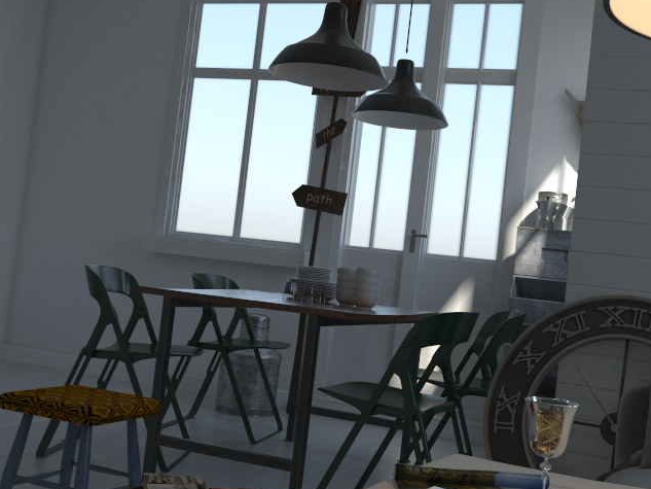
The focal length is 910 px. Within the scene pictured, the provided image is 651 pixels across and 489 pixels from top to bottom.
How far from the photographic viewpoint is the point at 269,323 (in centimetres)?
727

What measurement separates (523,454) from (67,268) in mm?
5249

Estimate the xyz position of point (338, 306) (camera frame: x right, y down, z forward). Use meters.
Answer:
(0.07, 0.33, 4.84)

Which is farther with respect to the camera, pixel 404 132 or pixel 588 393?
pixel 404 132

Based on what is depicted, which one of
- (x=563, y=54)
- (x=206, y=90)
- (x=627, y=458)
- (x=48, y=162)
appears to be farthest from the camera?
(x=48, y=162)

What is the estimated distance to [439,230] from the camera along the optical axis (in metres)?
6.82

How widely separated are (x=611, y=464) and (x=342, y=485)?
1.52 metres

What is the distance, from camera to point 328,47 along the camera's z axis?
466 centimetres

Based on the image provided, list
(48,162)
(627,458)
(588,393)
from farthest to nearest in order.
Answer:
(48,162), (588,393), (627,458)

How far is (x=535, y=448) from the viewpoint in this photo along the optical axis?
1595 mm

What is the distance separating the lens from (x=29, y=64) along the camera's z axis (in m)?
8.24

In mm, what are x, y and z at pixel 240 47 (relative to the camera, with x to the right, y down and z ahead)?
(-708, -1637, 7626)

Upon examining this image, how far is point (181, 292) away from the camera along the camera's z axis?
4.35 m

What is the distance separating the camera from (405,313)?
4.84 m

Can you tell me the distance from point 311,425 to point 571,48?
327 cm

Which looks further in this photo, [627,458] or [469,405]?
[469,405]

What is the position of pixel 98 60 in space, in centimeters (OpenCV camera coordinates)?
(-199, -162, 812)

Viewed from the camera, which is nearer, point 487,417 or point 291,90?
point 487,417

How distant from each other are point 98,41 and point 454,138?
3.39 meters

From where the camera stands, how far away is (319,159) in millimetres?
7179

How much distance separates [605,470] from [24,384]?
4622mm

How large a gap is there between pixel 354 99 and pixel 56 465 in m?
3.70

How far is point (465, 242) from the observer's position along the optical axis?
265 inches
